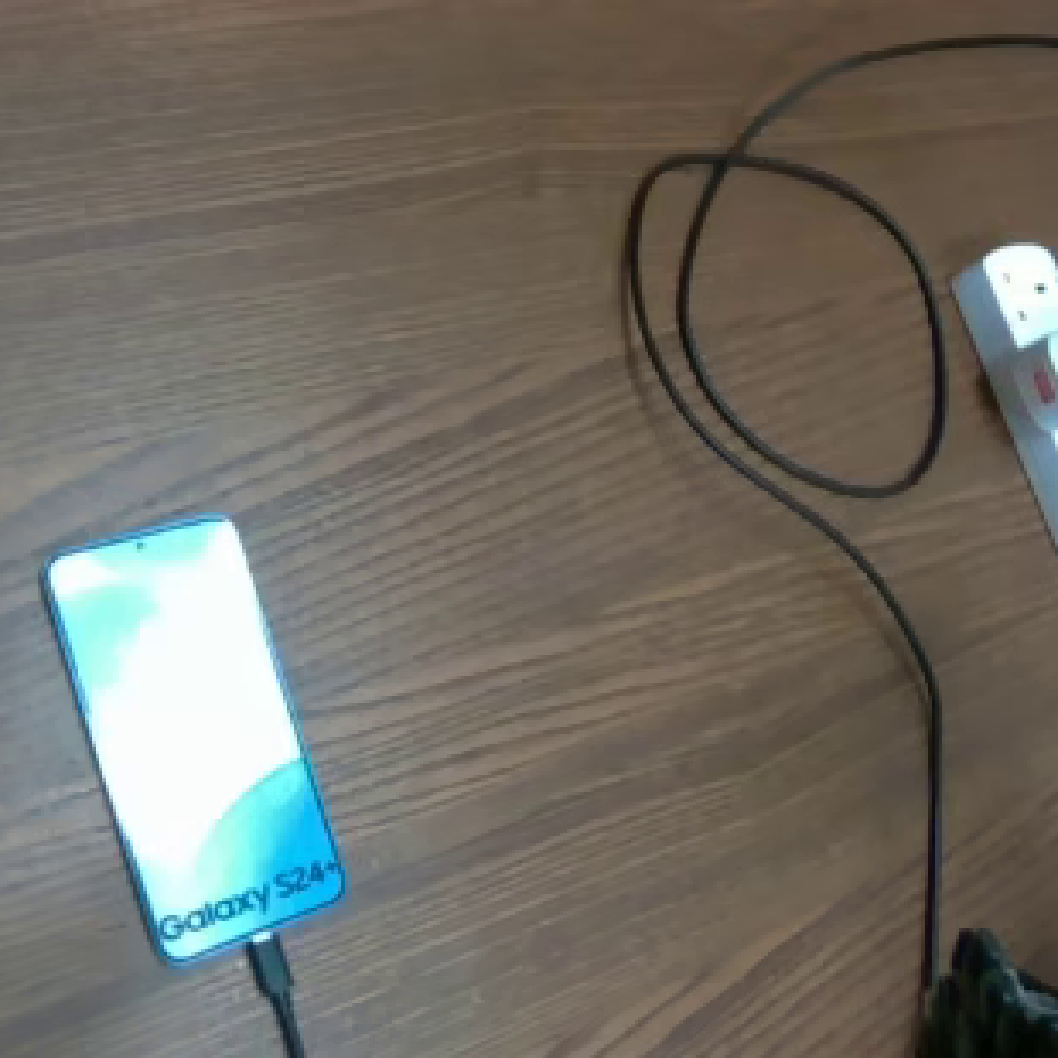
To reach the phone from the image centre, should the gripper move towards or away from the image's left edge?
1. away from
2. towards
Answer: 2
If this photo were printed on thin paper and viewed from the front, which side would the phone be on, left or right?
1. right
2. left
Answer: 2
